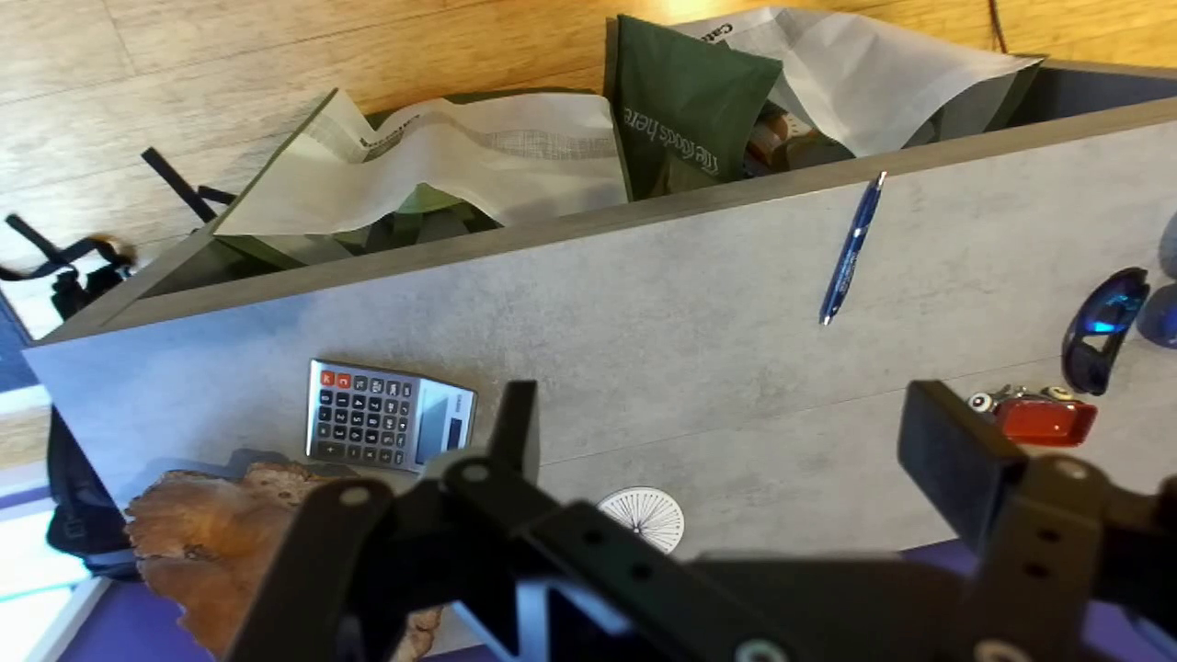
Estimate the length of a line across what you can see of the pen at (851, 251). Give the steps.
True size: about 14.4 cm
Endpoints: (825, 325), (880, 172)
Size in the image = sqrt((880 - 825)^2 + (325 - 172)^2) = 163 px
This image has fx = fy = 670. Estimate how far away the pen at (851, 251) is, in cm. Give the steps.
Depth = focal length * true size / size in the image = 670 * 14.4 / 163 = 59.2 cm
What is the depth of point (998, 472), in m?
0.125
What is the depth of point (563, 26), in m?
1.225
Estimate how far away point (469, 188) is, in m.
0.861
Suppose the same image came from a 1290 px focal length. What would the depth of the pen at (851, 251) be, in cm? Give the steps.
Depth = focal length * true size / size in the image = 1290 * 14.4 / 163 = 114.0 cm
